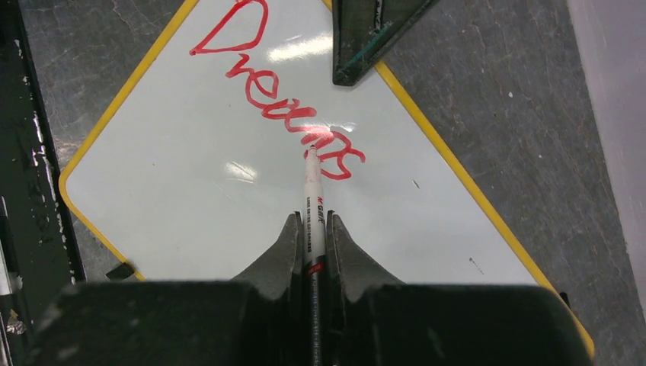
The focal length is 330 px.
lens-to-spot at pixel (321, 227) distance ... 5 inches
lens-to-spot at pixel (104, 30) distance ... 13 inches
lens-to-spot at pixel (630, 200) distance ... 20 inches
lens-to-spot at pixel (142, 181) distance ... 10 inches
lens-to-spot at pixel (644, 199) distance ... 19 inches
